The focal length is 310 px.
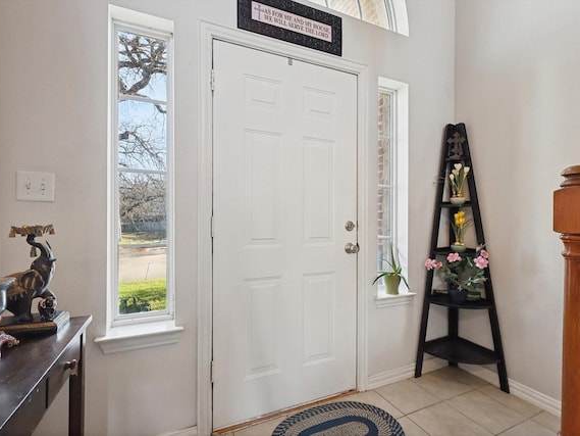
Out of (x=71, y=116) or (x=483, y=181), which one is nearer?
(x=71, y=116)

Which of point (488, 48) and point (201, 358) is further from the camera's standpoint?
point (488, 48)

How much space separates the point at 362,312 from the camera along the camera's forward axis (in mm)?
2048

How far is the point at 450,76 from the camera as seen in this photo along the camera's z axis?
2.39 metres

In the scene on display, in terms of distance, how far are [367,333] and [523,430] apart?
93cm

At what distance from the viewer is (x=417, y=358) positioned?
224cm

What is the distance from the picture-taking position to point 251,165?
5.71ft

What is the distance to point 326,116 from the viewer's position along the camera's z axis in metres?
1.95

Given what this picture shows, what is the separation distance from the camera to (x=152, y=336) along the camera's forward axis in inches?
58.9

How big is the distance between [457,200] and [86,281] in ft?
7.48

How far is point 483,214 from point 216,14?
2127 millimetres

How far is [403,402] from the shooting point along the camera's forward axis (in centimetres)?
193

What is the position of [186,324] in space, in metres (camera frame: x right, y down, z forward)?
(-0.52, 0.53, 1.58)

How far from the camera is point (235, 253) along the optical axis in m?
1.70

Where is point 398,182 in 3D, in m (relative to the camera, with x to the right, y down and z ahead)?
(0.80, -0.26, 2.29)

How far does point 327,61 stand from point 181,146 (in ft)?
3.41

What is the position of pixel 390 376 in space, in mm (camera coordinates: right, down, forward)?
(699, 1093, 2150)

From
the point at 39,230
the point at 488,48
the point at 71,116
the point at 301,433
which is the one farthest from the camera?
the point at 488,48

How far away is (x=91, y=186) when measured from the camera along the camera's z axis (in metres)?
1.41

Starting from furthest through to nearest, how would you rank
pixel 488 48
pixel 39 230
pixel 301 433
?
1. pixel 488 48
2. pixel 301 433
3. pixel 39 230

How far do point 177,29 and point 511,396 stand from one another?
2.91 m

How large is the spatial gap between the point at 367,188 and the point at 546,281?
1201 mm

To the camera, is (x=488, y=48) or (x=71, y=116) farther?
(x=488, y=48)
